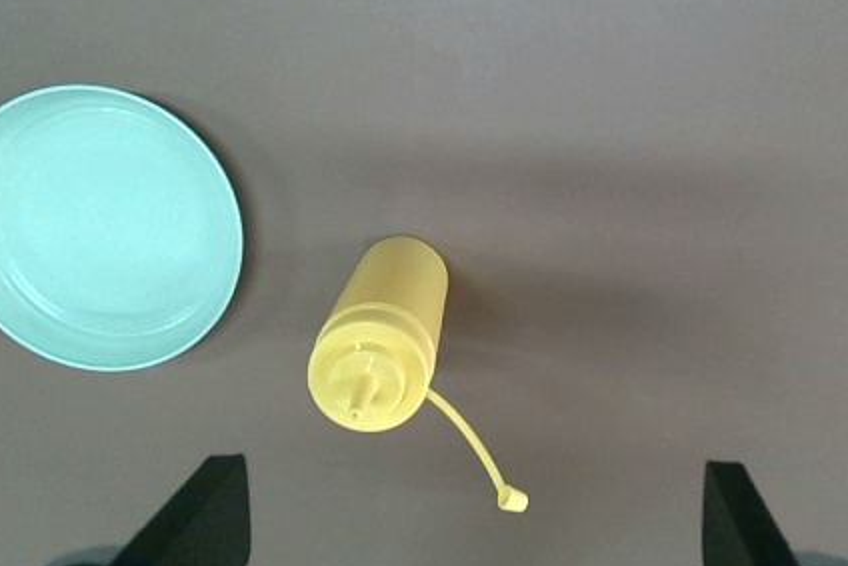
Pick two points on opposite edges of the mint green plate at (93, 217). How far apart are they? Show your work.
Real size ≈ 20.0 cm
Edge pixels: (93, 87), (93, 369)
Size in the image = 369 − 87 = 282 px
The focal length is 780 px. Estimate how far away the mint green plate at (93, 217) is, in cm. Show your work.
Distance from the camera = focal length × real size ÷ size in the image = 780 × 20.0 ÷ 282 = 55.3 cm
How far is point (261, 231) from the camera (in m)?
0.546
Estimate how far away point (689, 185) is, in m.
0.541
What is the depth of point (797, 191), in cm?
54.3
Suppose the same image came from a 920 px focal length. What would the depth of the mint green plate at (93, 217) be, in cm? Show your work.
Distance from the camera = focal length × real size ÷ size in the image = 920 × 20.0 ÷ 282 = 65.2 cm
